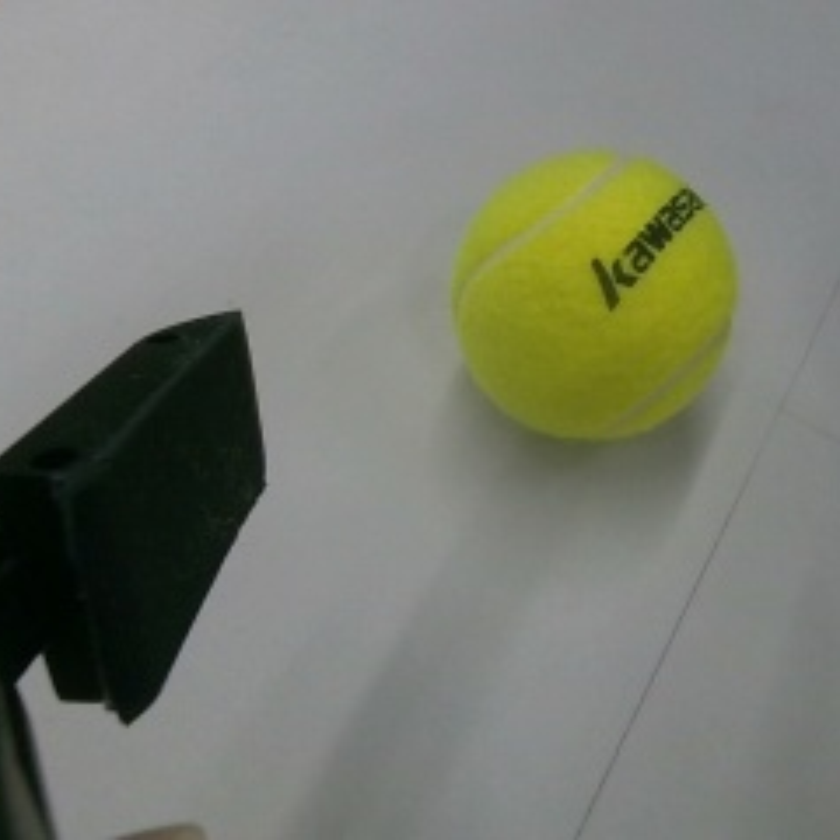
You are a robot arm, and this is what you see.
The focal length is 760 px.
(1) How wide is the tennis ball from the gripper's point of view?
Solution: Looks like 60 mm.
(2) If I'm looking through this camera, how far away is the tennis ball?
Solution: The depth is 148 mm.
